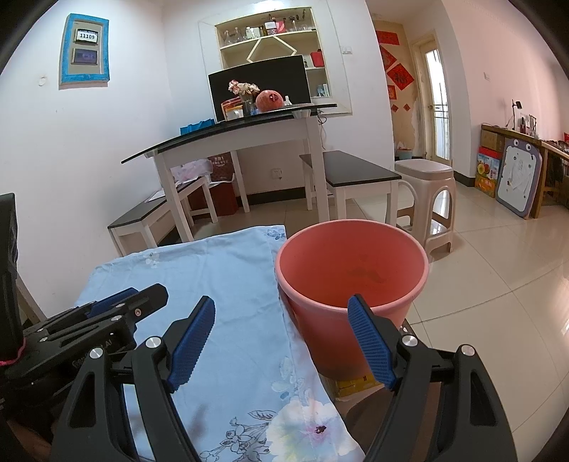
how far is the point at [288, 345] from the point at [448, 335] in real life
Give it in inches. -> 29.4 inches
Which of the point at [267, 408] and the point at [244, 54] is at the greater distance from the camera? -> the point at [244, 54]
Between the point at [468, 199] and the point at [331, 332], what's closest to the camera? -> the point at [331, 332]
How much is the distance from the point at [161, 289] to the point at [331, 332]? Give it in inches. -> 7.7 inches
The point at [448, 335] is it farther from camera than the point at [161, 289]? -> yes
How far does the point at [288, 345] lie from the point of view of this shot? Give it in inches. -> 8.7 inches
